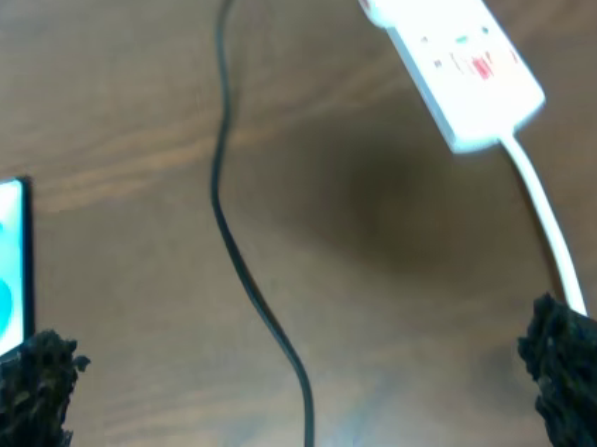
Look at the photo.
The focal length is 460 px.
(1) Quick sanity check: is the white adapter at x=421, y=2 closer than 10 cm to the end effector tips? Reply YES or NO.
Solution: NO.
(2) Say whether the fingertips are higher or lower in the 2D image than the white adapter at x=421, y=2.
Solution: Lower.
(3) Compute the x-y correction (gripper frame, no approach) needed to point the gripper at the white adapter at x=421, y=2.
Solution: Right: 9.2 cm / up: 6.0 cm.
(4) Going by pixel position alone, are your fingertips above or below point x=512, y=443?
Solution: Above.
